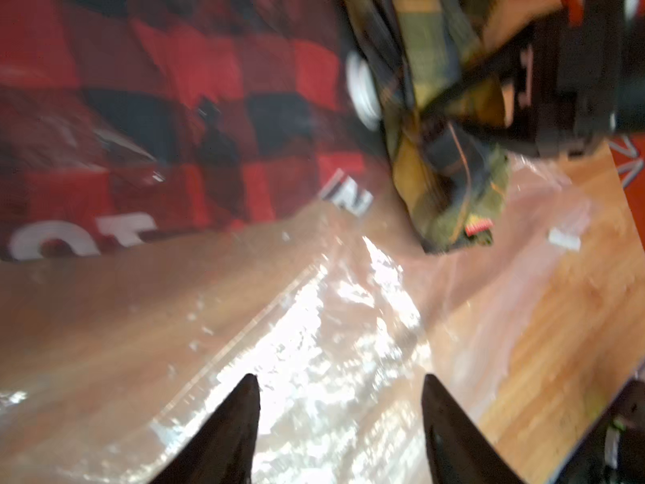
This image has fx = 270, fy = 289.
1. Looking at this photo, what's the depth of the red-black plaid shirt @ (x=198, y=105)?
approx. 0.148 m
2. What is the depth value of the surface at (x=460, y=151)?
approx. 0.184 m
3. Is the surface at (x=629, y=48) nearer than 0.09 m to the camera or not?
nope
4. How much distance separates the camera from the surface at (x=542, y=51)?
approx. 0.150 m
5. Could you estimate how far the surface at (x=334, y=30) is from the camera?
approx. 0.193 m
6. please estimate depth for the surface at (x=369, y=443)
approx. 0.215 m
7. Camera-to-surface at (x=487, y=58) range?
approx. 0.177 m
8. How far is the surface at (x=384, y=295) from where the picture was taken?
approx. 0.231 m
